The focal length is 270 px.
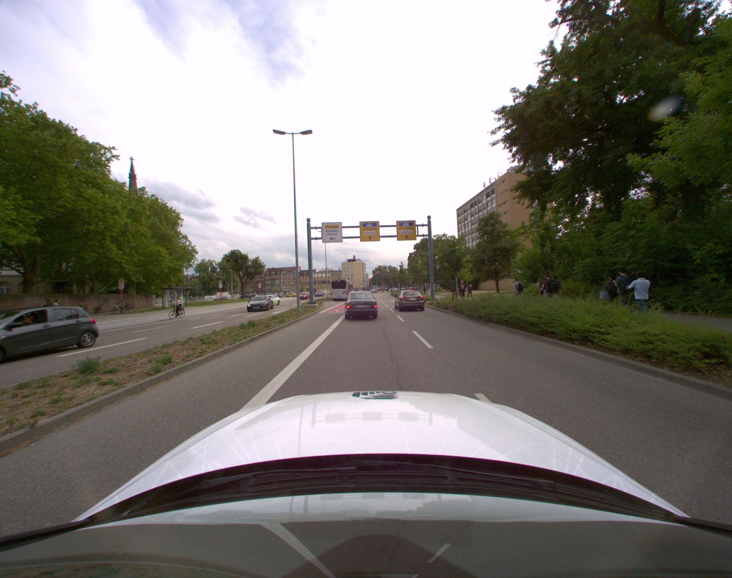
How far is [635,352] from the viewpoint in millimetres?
5203

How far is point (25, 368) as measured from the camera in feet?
21.2

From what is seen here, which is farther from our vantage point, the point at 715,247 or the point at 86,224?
the point at 86,224

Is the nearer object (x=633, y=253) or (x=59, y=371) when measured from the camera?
(x=59, y=371)

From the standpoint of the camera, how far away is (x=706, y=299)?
9241 millimetres

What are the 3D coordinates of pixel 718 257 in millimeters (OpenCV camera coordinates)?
(11470, -984, 9046)

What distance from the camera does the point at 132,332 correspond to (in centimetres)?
1387

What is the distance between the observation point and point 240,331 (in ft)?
31.6

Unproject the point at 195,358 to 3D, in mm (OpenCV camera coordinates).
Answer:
(-3766, 1503, 5887)

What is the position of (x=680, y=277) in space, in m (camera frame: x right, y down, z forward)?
(12.10, -0.39, 10.71)

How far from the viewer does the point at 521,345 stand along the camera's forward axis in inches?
267

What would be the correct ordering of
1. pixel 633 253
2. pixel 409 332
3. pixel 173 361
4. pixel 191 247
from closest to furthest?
pixel 173 361 < pixel 409 332 < pixel 633 253 < pixel 191 247

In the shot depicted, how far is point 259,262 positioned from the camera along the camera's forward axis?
61633 millimetres

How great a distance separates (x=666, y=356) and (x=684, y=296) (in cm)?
813

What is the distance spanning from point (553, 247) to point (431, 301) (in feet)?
40.0

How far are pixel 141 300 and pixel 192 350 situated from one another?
2091 inches

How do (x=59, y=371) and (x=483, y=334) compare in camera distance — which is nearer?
(x=59, y=371)

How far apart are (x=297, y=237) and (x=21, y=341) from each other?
1283 cm

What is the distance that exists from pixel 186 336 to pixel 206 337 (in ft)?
7.72

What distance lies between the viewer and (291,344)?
7623 mm

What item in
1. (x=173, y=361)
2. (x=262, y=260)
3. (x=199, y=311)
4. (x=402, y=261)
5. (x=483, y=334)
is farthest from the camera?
(x=262, y=260)

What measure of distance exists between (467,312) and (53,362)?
13.8 meters

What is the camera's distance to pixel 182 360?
225 inches
